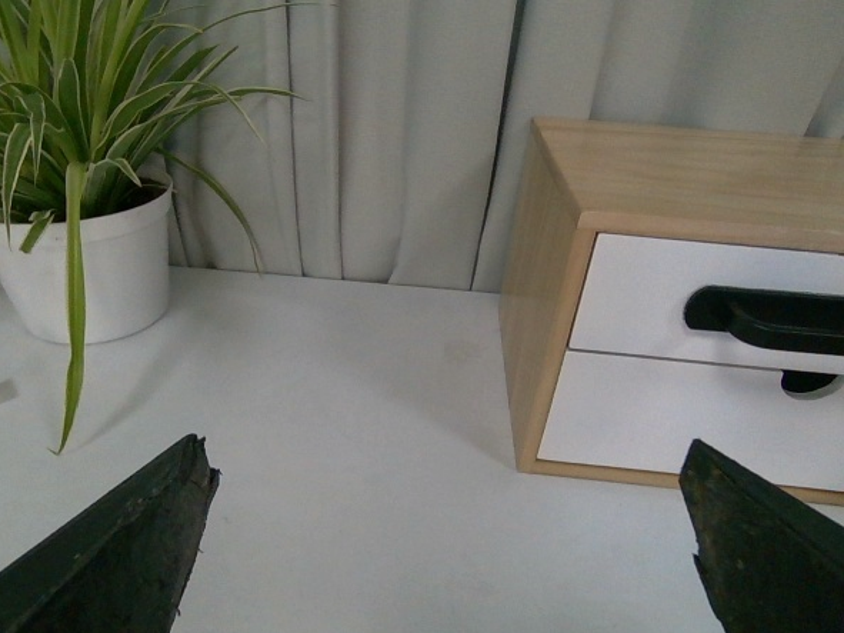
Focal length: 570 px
Measured against the claw, the drawer @ (644, 293) lies right.
From the end effector fingertips to the white pot @ (80, 263) it is 0.392 meters.
The z-distance from the camera to the drawer @ (644, 293) is 0.341 meters.
